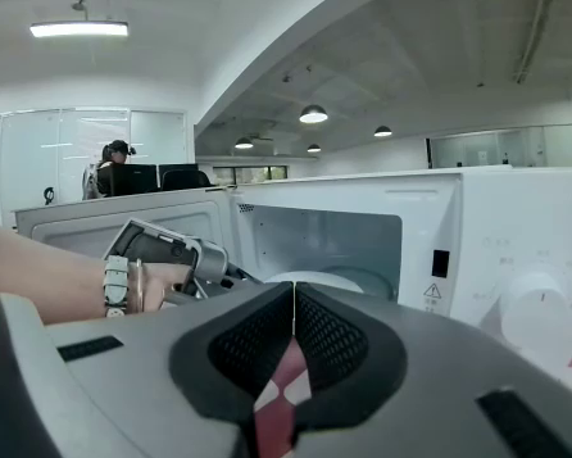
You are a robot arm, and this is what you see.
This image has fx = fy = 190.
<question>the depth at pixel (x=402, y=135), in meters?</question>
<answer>Close to 4.67 meters.</answer>
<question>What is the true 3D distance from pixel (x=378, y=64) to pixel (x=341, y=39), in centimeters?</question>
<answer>Close to 123 centimeters.</answer>
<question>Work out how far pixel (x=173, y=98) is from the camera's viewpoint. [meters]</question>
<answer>About 2.60 meters.</answer>
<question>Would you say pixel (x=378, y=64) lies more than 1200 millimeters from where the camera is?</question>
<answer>yep</answer>
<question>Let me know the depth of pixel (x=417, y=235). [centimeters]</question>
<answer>Somewhere near 13 centimeters.</answer>
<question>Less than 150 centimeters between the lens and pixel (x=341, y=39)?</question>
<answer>nope</answer>
